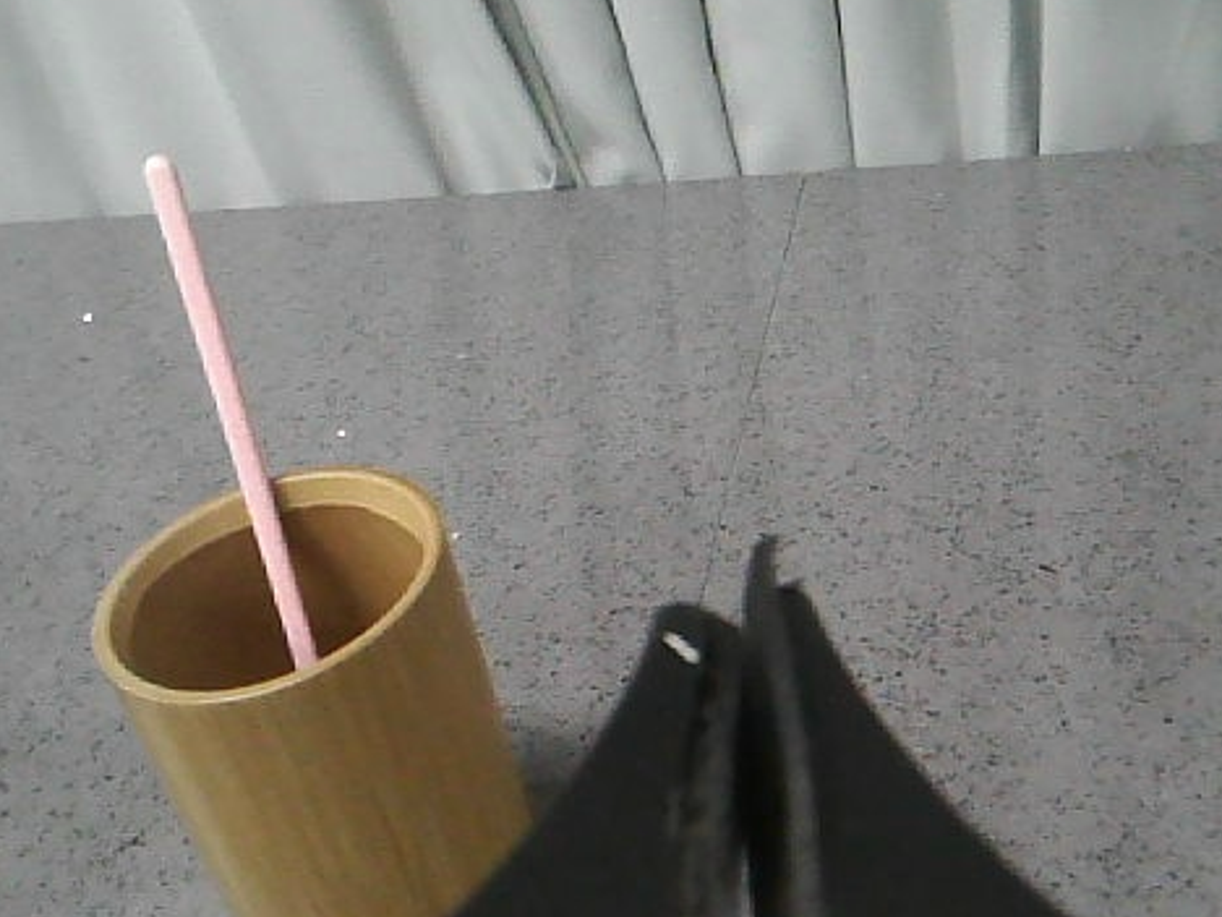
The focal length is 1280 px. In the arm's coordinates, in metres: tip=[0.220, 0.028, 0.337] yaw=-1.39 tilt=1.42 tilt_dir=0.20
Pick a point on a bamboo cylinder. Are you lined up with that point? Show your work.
Bamboo cylinder: at (345, 792)
Spot straight below the gripper: below the picture
Gap right in the picture ≈ -0.110 m
Gap up in the picture ≈ 0.117 m
Picture right, in the arm's axes = (cos(yaw), sin(yaw)) = (cos(-1.39), sin(-1.39)) = (0.180, -0.984)
Picture up, in the arm's axes = (-sin(yaw), cos(yaw)) = (0.984, 0.180)
Move = gap right × picture right + gap up × picture up = -0.110 × (0.180, -0.984) + 0.117 × (0.984, 0.180) = (0.095, 0.129) m
Target = tip + move = (0.220, 0.028) + (0.095, 0.129) = (0.315, 0.157) m
Distance to move = √(0.095² + 0.129²) = 0.160 m
Lined up (within 0.02 m)? 0.160 ≥ 0.02, so no
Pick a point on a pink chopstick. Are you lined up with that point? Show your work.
Pink chopstick: at (160, 173)
Spot straight below the gripper: below the picture
Gap right in the picture ≈ -0.126 m
Gap up in the picture ≈ 0.182 m
Picture right, in the arm's axes = (cos(yaw), sin(yaw)) = (cos(-1.39), sin(-1.39)) = (0.180, -0.984)
Picture up, in the arm's axes = (-sin(yaw), cos(yaw)) = (0.984, 0.180)
Move = gap right × picture right + gap up × picture up = -0.126 × (0.180, -0.984) + 0.182 × (0.984, 0.180) = (0.156, 0.157) m
Target = tip + move = (0.220, 0.028) + (0.156, 0.157) = (0.376, 0.185) m
Distance to move = √(0.156² + 0.157²) = 0.221 m
Lined up (within 0.02 m)? 0.221 ≥ 0.02, so no
